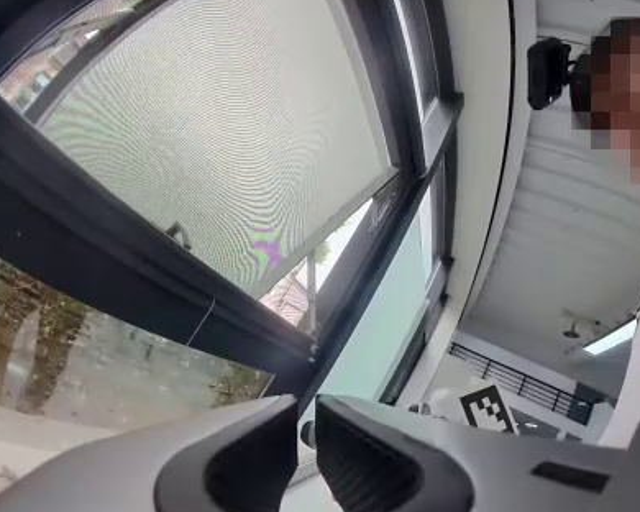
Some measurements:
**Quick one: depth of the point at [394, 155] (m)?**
0.883 metres

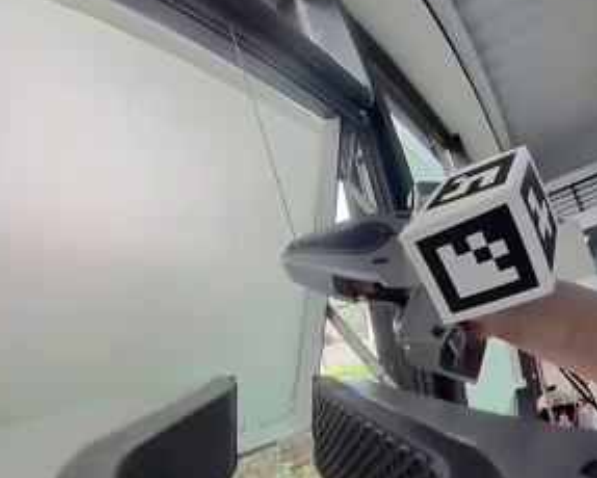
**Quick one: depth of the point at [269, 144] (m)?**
0.643 metres

